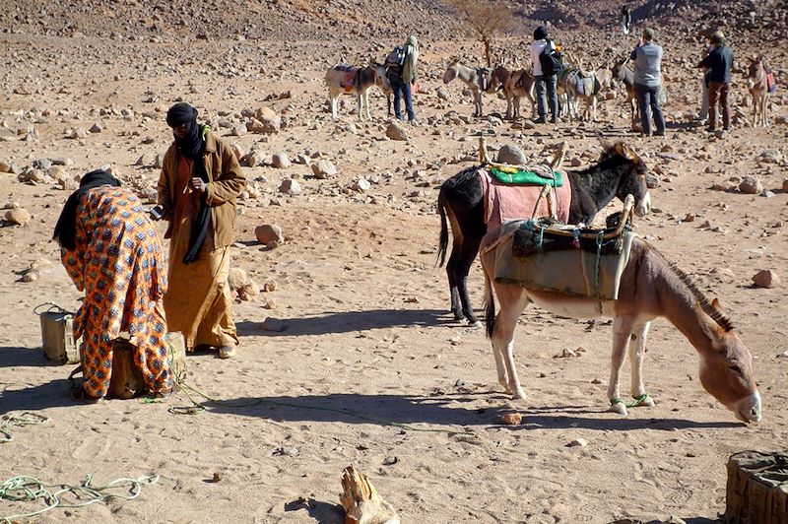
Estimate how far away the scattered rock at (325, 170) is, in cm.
1346.5
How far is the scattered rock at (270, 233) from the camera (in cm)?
1077.3
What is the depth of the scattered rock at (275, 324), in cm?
828.1
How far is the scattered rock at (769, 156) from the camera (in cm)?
1451.6
